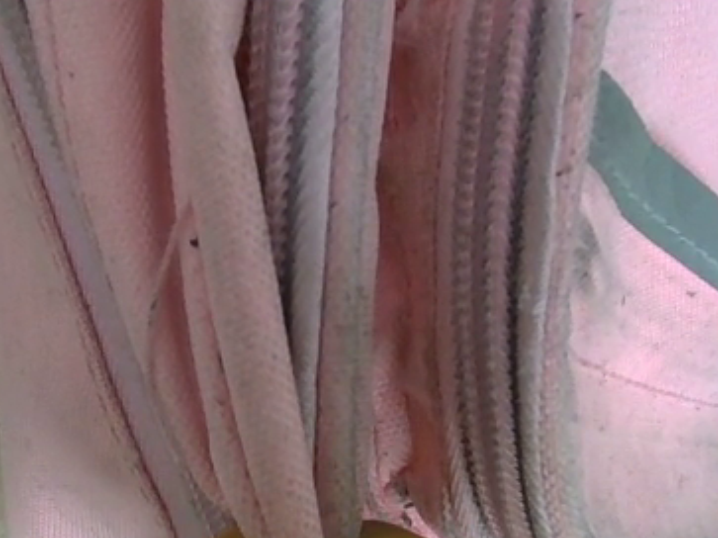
How far back from the lens is the spot at (333,509)? Tell me briefly. About 8.1 centimeters.
I need the actual distance from the spot at (242,46) to the spot at (333,509), not the on-screen one. Tell me briefly. I'd say 4.9 centimeters.
Estimate the real-world distance between the spot at (240,303) and the spot at (202,141). Tell me briefly. Around 1.6 centimeters.
